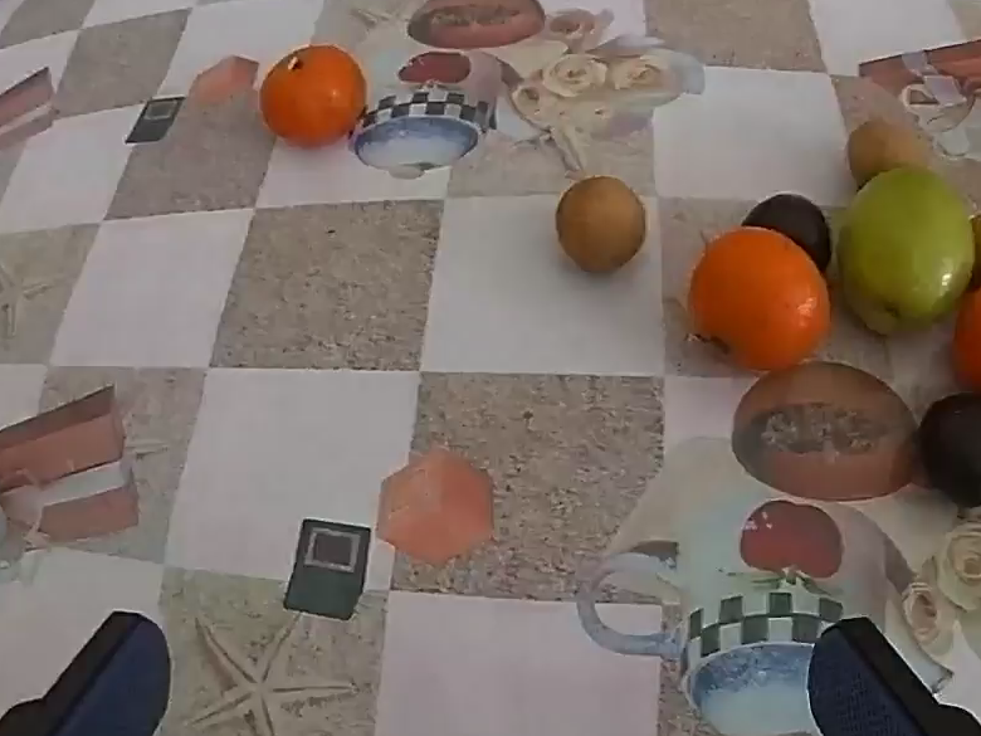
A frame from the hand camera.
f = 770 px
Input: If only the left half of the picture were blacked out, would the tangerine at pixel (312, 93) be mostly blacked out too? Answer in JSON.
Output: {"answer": "yes"}
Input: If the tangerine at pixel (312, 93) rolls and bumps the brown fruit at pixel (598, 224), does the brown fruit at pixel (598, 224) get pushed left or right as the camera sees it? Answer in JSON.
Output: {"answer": "right"}
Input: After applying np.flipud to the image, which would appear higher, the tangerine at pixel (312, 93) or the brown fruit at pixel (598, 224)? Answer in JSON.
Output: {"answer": "the brown fruit"}
